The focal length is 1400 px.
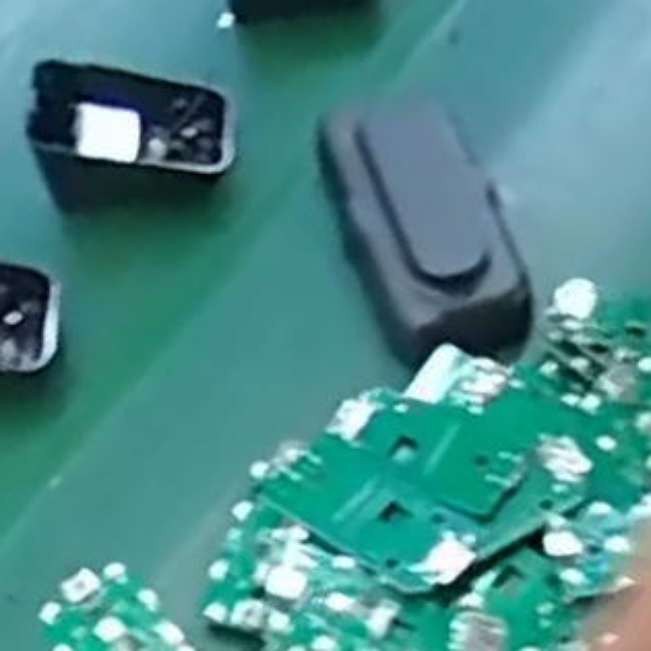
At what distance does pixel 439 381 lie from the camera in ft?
1.46

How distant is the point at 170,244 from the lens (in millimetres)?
526

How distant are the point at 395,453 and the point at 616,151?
320 mm

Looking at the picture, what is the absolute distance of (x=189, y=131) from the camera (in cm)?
51.9

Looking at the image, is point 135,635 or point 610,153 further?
point 610,153

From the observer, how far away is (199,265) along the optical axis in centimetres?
52.7

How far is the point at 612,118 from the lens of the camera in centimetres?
67.8

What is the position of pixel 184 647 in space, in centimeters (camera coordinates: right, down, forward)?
(-4.0, 9.2, 40.2)

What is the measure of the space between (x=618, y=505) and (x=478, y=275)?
91 millimetres

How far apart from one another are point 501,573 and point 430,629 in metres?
0.03

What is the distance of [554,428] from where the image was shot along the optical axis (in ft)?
1.37

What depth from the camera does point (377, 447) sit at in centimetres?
43.0

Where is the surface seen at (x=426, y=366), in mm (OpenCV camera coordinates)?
(32, 13, 448)

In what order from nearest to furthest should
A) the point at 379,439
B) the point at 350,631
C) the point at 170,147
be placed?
1. the point at 350,631
2. the point at 379,439
3. the point at 170,147

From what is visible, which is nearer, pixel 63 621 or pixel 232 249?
pixel 63 621

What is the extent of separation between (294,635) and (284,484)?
0.177ft

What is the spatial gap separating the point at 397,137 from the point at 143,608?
183 mm

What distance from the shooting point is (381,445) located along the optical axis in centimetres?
42.9

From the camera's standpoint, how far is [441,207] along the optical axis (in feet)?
1.53

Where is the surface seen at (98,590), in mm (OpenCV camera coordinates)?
(-66, 77, 413)

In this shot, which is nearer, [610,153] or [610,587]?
[610,587]

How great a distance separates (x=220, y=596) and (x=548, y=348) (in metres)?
0.13

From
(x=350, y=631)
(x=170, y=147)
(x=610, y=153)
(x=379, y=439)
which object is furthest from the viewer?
(x=610, y=153)
